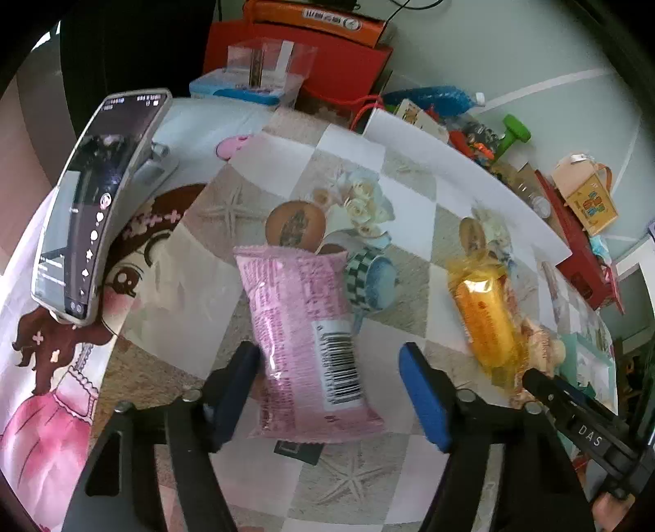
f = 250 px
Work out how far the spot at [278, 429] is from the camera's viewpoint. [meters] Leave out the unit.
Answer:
0.09
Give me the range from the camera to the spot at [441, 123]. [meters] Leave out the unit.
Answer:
0.37
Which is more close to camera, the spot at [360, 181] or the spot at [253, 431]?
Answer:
spot at [253, 431]
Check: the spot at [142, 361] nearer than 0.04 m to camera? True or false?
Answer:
false
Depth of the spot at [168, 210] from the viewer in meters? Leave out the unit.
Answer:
0.15
